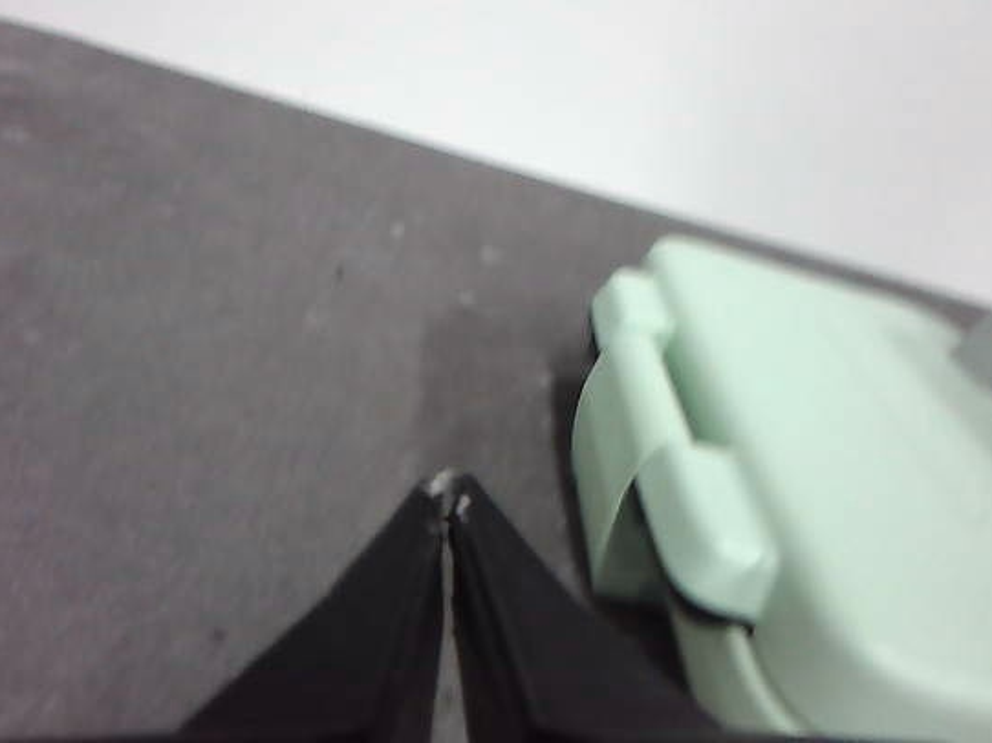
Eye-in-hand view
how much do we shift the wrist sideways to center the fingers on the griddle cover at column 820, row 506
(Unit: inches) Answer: Right by 4.3 in
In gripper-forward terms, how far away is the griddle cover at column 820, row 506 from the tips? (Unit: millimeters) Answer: Around 105 mm
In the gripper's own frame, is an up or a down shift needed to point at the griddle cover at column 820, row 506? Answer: Down
